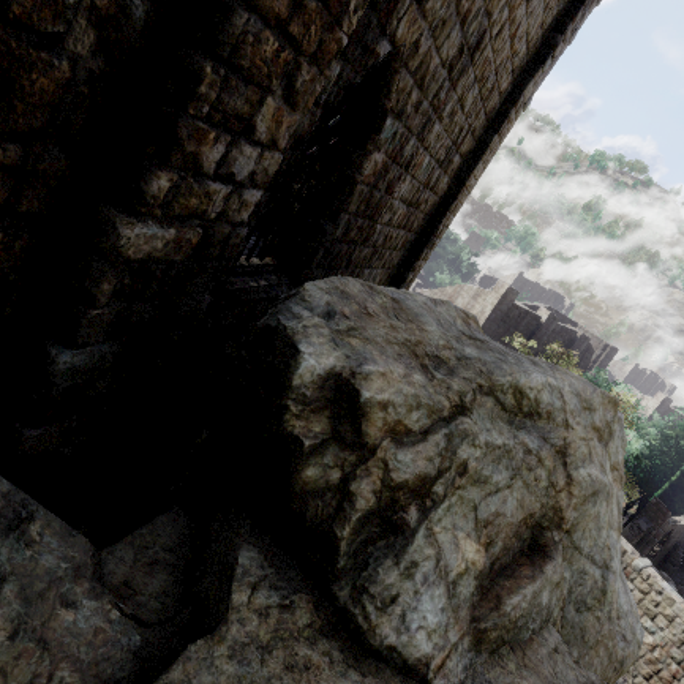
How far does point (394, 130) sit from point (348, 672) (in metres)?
6.01

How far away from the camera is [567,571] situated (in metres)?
5.77

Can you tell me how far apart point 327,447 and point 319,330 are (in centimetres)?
82

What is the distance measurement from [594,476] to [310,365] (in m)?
4.34

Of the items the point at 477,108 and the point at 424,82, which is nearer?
the point at 424,82

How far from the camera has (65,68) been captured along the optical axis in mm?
2443

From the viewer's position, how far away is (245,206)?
13.1ft

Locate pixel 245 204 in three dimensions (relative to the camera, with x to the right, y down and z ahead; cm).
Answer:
(-74, -110, 397)

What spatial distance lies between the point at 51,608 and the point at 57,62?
9.00 feet

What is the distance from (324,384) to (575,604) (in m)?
4.62

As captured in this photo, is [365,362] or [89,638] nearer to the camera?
[89,638]

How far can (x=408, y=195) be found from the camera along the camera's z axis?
9038 mm

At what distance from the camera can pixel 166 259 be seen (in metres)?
3.52

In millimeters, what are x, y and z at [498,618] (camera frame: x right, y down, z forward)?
(1299, 2248, 4225)

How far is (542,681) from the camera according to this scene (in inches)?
171

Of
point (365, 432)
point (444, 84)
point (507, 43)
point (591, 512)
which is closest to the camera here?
point (365, 432)

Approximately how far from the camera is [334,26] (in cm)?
341

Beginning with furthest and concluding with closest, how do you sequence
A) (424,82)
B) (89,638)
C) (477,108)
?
(477,108)
(424,82)
(89,638)

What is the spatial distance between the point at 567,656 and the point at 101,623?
4.48m

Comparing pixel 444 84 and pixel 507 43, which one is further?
pixel 507 43

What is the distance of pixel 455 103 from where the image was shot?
804 centimetres

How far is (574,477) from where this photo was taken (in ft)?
18.6

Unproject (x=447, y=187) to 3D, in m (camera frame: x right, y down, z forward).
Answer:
(2.45, -3.56, 11.19)
